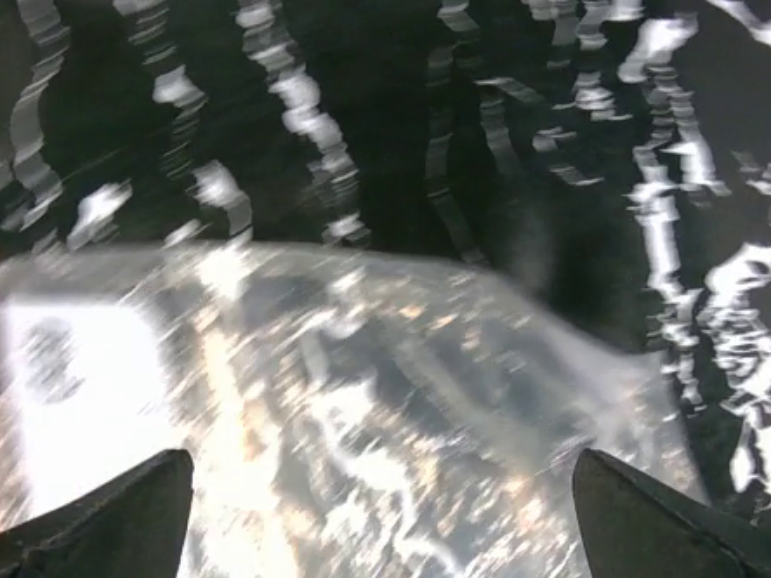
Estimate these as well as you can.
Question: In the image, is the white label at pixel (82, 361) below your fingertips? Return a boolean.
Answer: false

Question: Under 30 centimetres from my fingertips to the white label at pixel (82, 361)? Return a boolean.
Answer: true

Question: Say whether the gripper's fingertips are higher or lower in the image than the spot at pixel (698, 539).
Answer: higher

